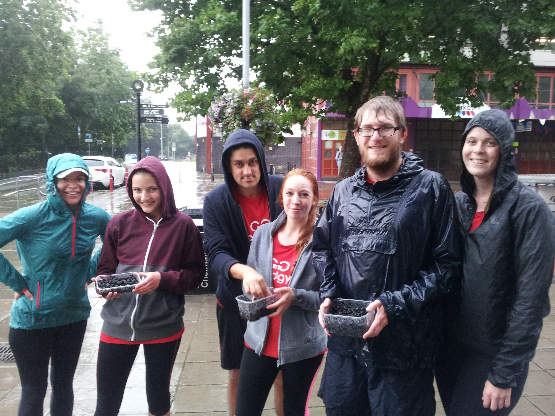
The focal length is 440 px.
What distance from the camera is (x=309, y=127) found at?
30812mm

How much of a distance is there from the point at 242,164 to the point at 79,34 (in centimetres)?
4098

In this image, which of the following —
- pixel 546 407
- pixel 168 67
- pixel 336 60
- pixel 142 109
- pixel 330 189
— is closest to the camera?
pixel 546 407

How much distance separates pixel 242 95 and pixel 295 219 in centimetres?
428

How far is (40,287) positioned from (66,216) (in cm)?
43

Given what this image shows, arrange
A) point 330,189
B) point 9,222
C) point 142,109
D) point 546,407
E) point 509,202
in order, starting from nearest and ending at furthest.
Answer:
point 509,202, point 9,222, point 546,407, point 142,109, point 330,189

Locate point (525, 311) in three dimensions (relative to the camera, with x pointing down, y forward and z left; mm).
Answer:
(416, 1776, -996)

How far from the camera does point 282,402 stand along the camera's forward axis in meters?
2.78

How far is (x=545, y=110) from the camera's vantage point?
25469mm

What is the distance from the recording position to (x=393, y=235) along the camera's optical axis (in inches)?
70.9

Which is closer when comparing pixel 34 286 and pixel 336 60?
pixel 34 286

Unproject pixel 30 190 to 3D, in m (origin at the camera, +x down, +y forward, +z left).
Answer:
(-0.76, 19.34, 10.78)

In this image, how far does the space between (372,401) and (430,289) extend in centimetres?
55

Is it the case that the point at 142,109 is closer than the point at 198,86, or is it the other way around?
the point at 198,86

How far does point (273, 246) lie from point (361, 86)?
25.9 ft

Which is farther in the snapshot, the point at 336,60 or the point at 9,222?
the point at 336,60

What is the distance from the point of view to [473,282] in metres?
1.91

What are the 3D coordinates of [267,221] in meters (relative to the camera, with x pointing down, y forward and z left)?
(0.09, 2.72, 0.06)

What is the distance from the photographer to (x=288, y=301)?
2.14 m

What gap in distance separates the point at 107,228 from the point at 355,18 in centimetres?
632

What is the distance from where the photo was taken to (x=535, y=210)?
1.81 meters

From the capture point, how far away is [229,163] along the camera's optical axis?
2686 millimetres

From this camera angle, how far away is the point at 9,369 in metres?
3.92
